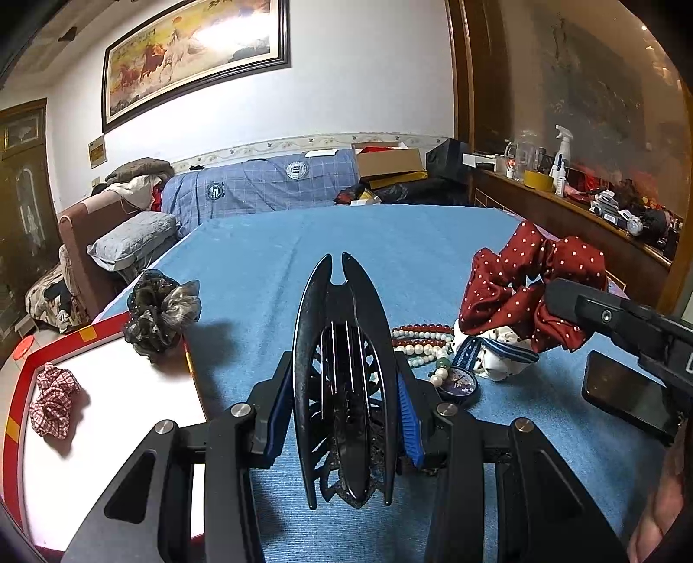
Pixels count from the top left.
What is the distance between the camera and the spot at (228, 85), in cm? Just the number. -> 137.0
What is the distance between the camera and the spot at (141, 410), in cm? Just the number. -> 16.0
What's the camera's distance to the spot at (172, 92), in cm? Just the number. -> 132.3
How far from the camera would you say the spot at (464, 228) is, in cm? Just the number. -> 51.3
What is the direct line distance between the spot at (141, 410) and the spot at (459, 82), in cm? Just the number. -> 186.7
does the spot at (527, 119) exceed 50 cm in distance from the camera
(Y/N) -> Y
Compute the depth of the spot at (459, 82) in camera coordinates. Give it in cm. Just the number. -> 112.1
